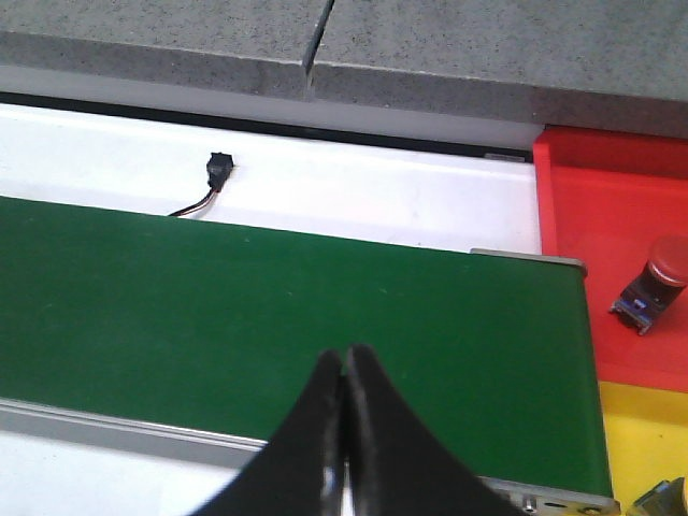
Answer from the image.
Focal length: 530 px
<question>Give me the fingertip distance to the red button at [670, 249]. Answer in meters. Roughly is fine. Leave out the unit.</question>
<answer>0.33</answer>
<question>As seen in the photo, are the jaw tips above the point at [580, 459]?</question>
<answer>yes</answer>
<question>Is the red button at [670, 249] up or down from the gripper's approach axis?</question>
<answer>down</answer>
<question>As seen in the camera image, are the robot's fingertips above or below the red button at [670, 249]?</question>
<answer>below</answer>
